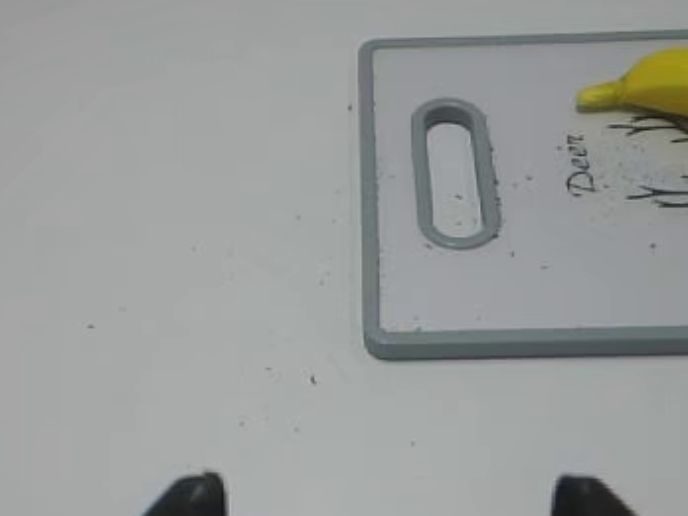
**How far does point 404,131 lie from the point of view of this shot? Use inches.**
20.1 in

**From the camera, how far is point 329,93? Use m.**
0.543 m

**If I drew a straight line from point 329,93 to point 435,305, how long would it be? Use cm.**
16.6 cm

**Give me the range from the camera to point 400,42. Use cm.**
56.2 cm

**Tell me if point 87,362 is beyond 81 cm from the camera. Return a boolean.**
false

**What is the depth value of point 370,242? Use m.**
0.461 m

